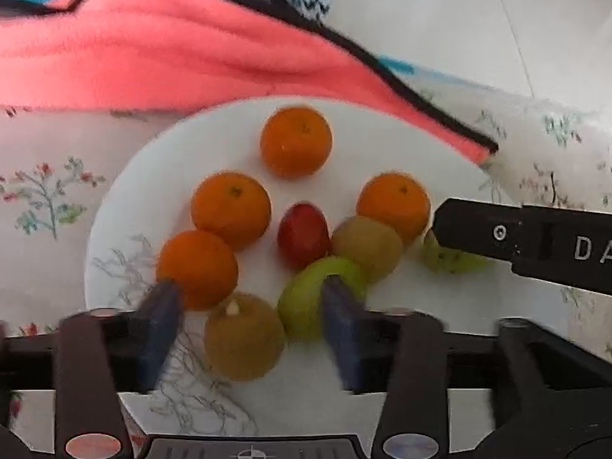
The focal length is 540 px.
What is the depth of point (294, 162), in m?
0.245
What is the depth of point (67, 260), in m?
0.209
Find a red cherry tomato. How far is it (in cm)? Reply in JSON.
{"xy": [303, 234], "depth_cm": 21.4}
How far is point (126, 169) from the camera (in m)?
0.230
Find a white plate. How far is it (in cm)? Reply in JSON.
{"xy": [298, 399], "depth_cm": 18.2}
